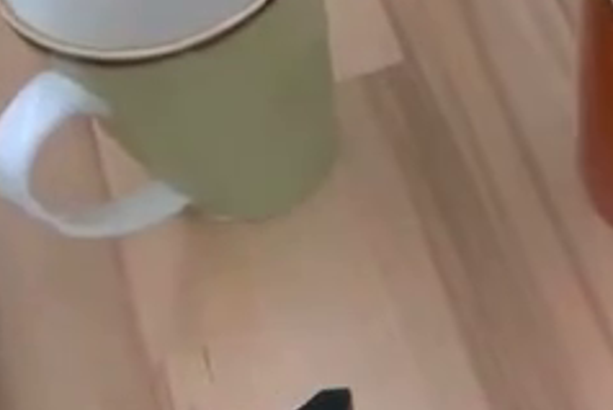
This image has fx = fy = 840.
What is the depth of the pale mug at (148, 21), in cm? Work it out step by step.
Physical span ≈ 8.4 cm
Edge pixels: (25, 35), (322, 2)
Span in the image = √((322 − 25)² + (35 − 2)²) = 299 px
Distance = focal length × physical span ÷ span in the image = 840 × 8.4 ÷ 299 = 23.6 cm
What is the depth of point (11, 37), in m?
0.375
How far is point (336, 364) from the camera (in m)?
0.308
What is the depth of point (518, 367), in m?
0.304
